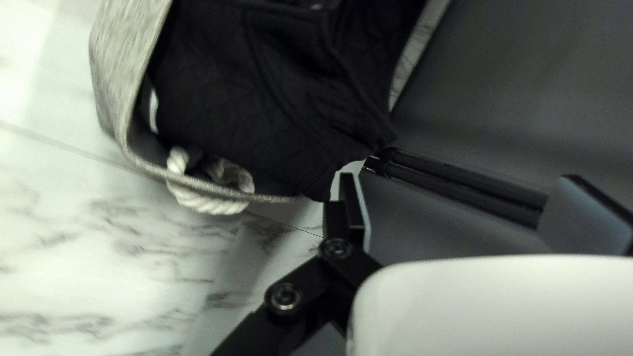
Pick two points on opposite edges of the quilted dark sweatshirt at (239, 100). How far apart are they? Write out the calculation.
Actual size ≈ 19.4 cm
Endpoints: (158, 100), (387, 100)
Apparent size = 387 − 158 = 229 px
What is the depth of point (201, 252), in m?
0.445
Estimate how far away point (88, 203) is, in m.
0.358
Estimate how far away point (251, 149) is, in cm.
25.9
